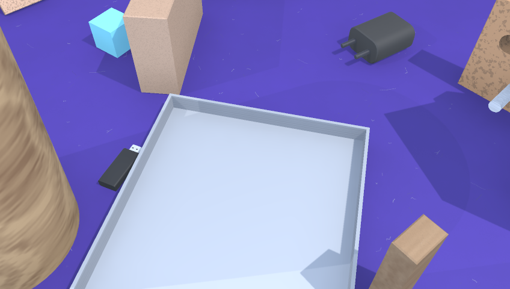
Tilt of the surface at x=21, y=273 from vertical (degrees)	3
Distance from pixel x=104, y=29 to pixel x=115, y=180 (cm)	16
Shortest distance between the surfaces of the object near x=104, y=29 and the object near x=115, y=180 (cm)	11
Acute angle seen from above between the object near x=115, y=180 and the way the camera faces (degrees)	22
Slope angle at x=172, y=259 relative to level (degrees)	0
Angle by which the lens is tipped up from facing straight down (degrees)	40
